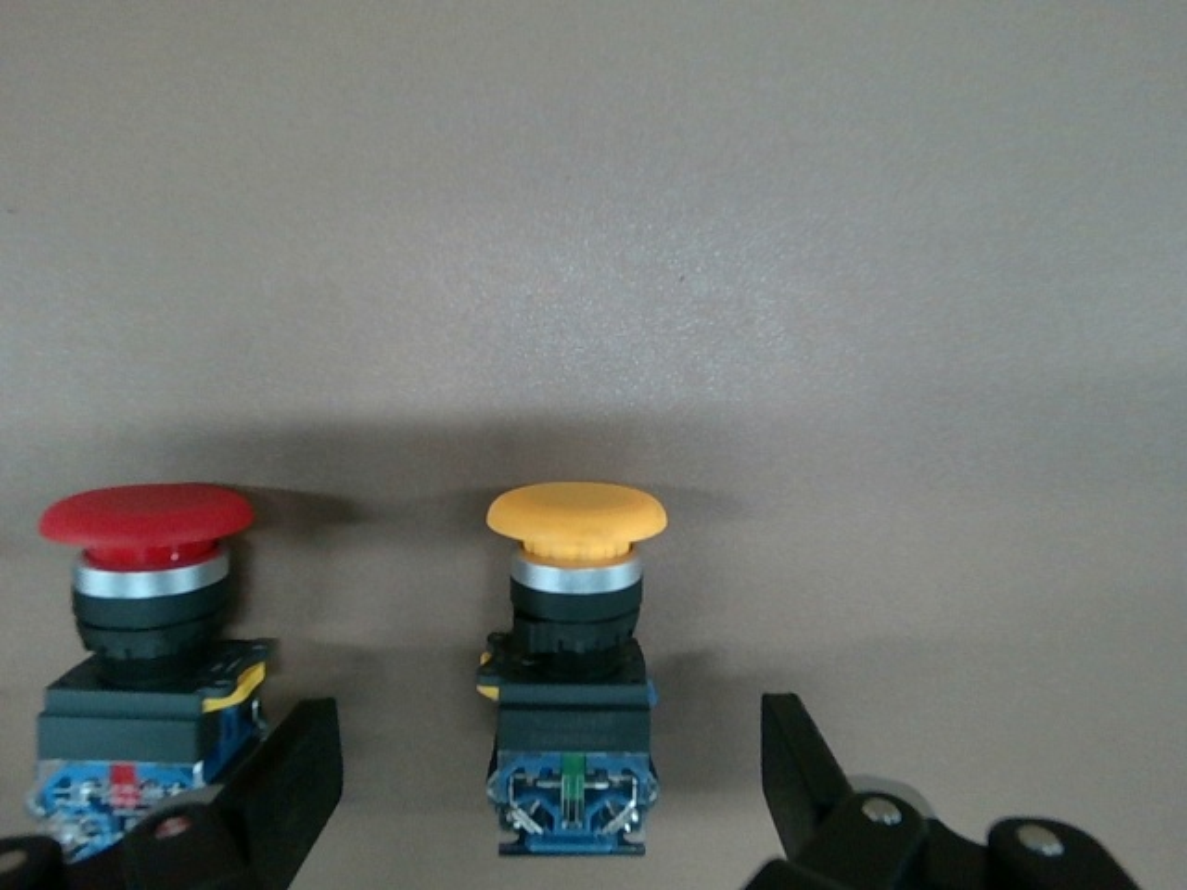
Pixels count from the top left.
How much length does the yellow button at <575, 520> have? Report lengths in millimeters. About 40 millimeters.
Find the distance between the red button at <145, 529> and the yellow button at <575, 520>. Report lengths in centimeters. Roughly 8.8 centimeters in a straight line.
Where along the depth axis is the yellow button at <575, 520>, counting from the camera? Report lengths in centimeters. That's 15.5 centimeters.
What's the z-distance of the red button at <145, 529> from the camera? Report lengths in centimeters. It's about 14.5 centimeters away.
